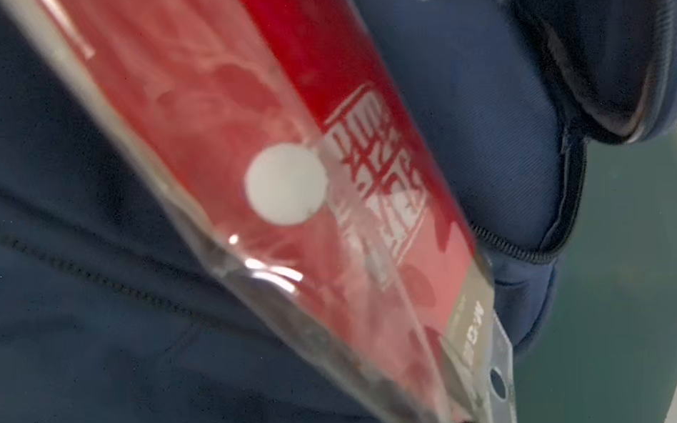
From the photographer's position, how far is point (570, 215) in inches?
8.65

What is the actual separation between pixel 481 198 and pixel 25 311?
0.155m

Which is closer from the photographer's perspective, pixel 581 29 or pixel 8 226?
pixel 8 226

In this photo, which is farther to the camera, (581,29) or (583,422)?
(583,422)

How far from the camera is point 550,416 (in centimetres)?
42.1

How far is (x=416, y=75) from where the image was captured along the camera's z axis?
0.185 m

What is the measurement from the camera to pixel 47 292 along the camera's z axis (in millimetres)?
141

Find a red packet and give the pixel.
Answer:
(218, 60)

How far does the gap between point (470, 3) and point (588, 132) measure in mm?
74

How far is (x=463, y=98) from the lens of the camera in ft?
0.635

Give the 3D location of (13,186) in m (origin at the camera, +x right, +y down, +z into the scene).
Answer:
(-0.071, -0.006, 0.128)

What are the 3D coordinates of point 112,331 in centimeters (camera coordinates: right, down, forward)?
(-5.9, 3.0, 15.1)

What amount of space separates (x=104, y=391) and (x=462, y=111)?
0.150 metres

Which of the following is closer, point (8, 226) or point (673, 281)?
point (8, 226)

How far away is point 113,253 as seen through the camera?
14.0cm

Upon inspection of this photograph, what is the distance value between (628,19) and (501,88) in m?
0.066

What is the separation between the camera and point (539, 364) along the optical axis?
0.407 meters

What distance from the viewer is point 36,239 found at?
0.436 ft
